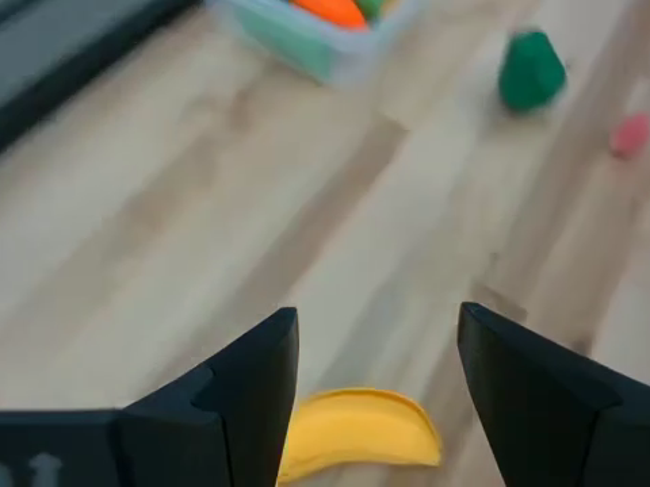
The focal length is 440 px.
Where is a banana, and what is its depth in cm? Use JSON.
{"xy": [356, 433], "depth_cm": 21.8}
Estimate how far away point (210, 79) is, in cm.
34.8
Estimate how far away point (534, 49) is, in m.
0.31
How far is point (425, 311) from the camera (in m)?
0.28
